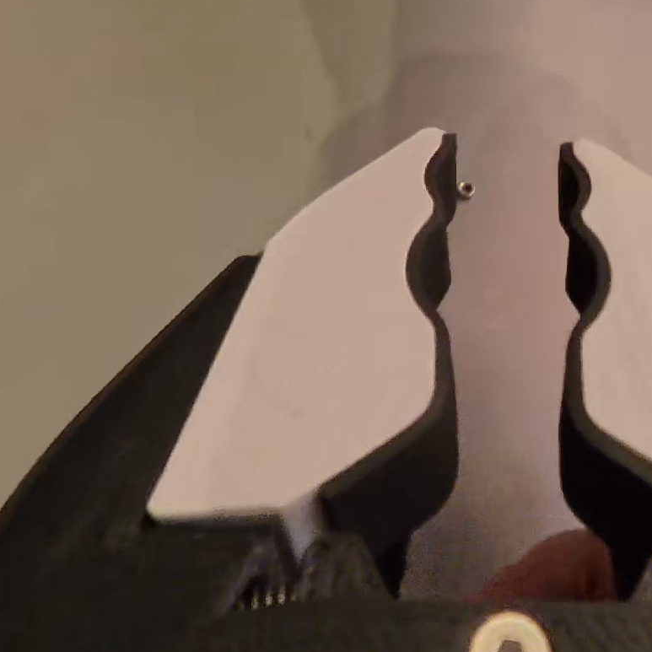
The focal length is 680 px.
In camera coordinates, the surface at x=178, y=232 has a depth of 0.198 m.
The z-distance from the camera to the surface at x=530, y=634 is 0.056 m.
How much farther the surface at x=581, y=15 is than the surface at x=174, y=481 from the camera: 0.144 m.
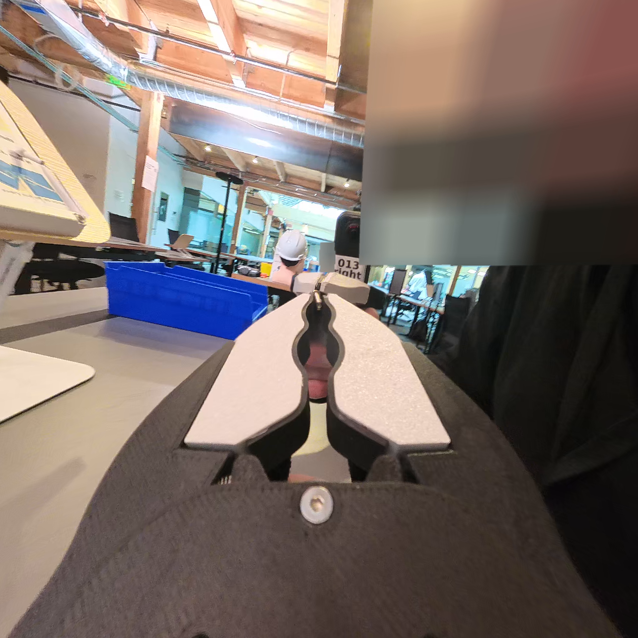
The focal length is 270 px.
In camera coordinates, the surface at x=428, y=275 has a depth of 4.631 m.
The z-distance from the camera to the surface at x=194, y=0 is 2.940 m.
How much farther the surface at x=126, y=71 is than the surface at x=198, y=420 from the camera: 3.223 m.
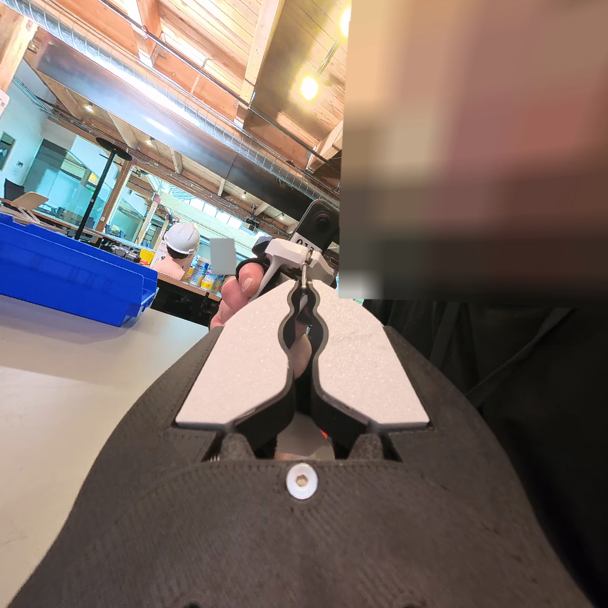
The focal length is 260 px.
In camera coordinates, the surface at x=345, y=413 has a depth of 0.065 m.
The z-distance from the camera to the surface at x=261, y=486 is 0.048 m.
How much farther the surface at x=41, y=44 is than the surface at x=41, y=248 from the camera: 2.852 m.
